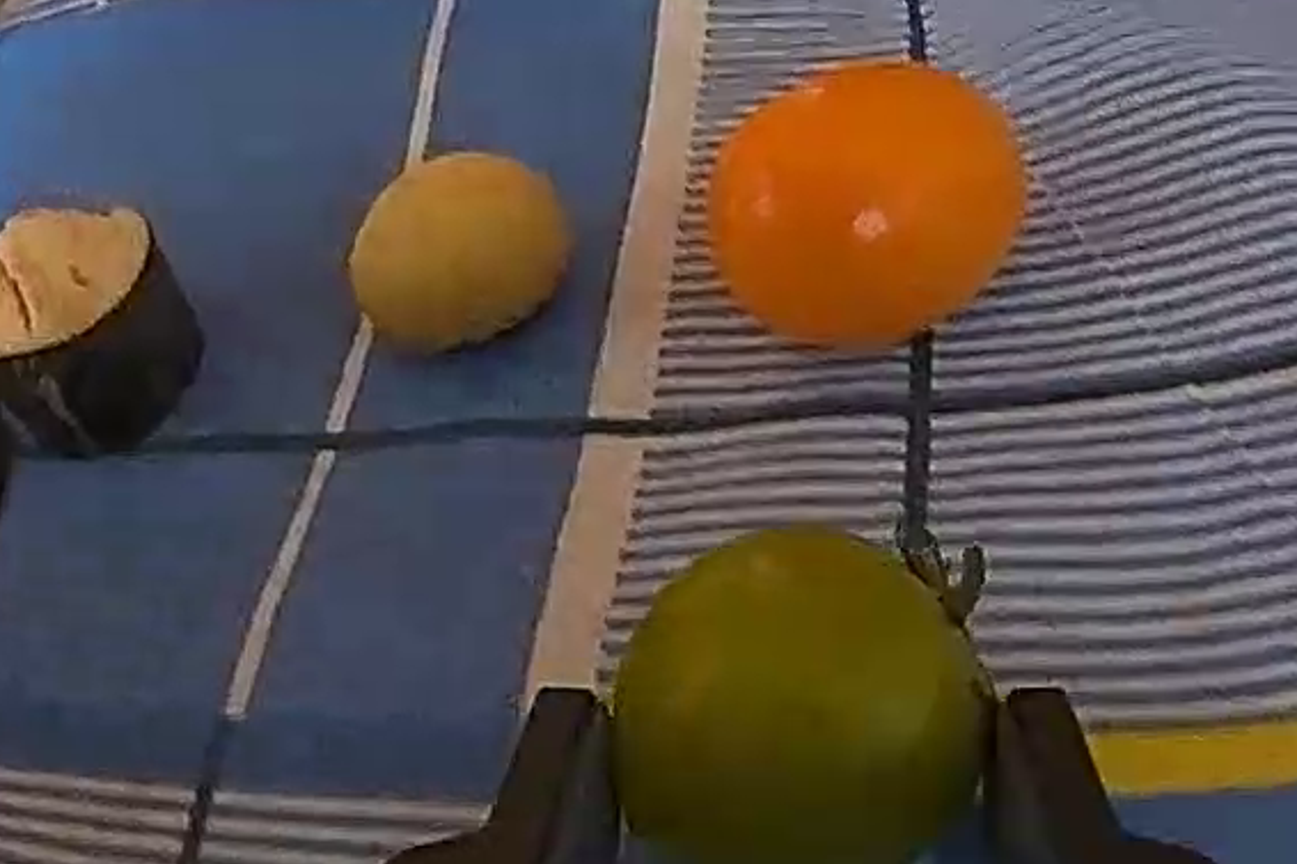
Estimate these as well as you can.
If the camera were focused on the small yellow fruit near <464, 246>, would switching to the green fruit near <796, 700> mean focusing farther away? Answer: no
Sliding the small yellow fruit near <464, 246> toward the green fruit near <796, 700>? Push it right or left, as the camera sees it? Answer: right
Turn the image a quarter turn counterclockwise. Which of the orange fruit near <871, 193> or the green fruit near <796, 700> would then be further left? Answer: the orange fruit
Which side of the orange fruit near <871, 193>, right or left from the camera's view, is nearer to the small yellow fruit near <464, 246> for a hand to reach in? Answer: left
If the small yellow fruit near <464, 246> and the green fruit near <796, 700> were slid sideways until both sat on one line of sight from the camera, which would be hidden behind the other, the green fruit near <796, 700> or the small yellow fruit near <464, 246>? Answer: the small yellow fruit
